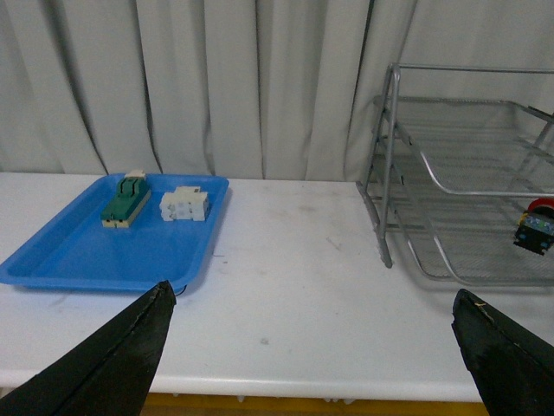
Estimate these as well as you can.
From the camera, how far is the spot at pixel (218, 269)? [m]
0.511 m
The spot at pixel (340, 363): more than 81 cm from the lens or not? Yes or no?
no
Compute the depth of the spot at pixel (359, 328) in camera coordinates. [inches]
16.5 in
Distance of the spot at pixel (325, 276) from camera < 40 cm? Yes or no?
no
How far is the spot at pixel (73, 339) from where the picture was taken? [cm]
40.1 cm
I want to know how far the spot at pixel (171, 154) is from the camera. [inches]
28.6 in
